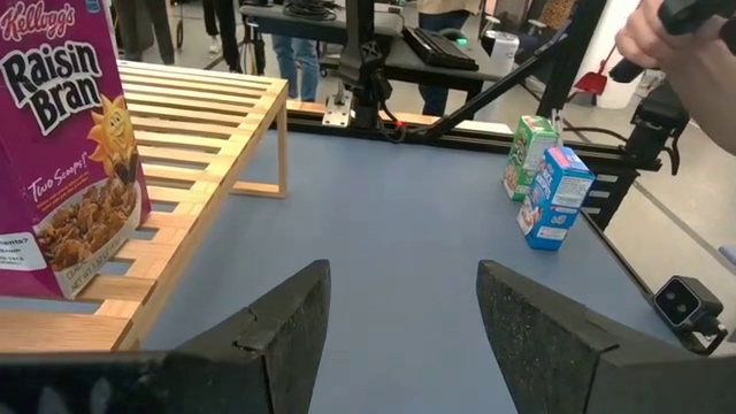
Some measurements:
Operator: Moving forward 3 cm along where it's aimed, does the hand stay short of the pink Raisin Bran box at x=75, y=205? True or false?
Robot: true
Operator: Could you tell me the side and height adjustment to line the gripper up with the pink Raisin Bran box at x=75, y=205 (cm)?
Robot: left 13.6 cm / up 0.4 cm
